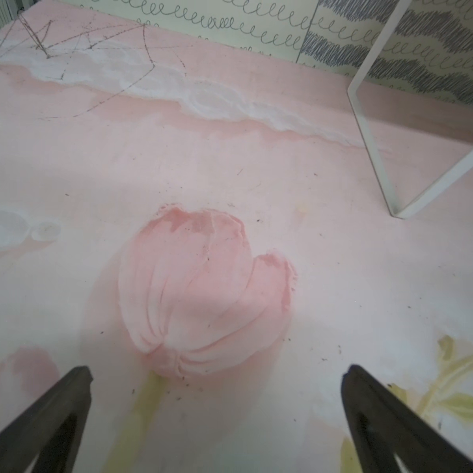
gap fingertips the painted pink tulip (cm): 6.5
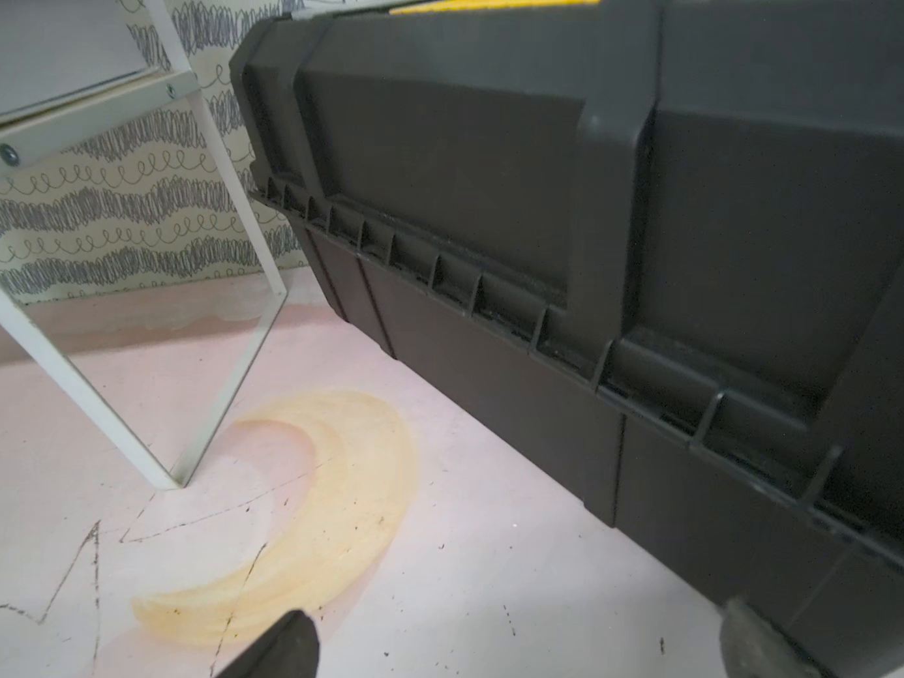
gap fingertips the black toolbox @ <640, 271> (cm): 8.7
